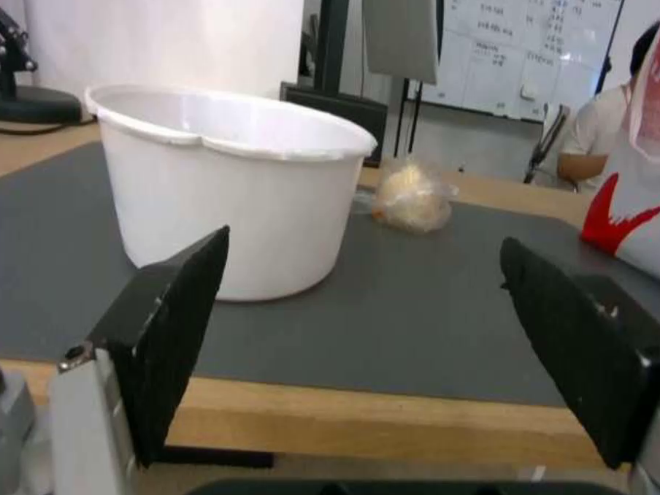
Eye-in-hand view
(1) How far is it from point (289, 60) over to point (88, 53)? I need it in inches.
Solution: Approx. 16.5 inches
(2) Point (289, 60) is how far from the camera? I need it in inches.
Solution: Approx. 30.6 inches
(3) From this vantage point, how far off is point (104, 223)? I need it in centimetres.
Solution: Approx. 34.1 centimetres
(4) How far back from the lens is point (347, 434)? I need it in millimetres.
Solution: Approx. 210 millimetres
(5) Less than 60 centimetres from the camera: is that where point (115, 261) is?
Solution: Yes
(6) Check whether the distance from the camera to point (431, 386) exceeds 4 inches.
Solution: Yes
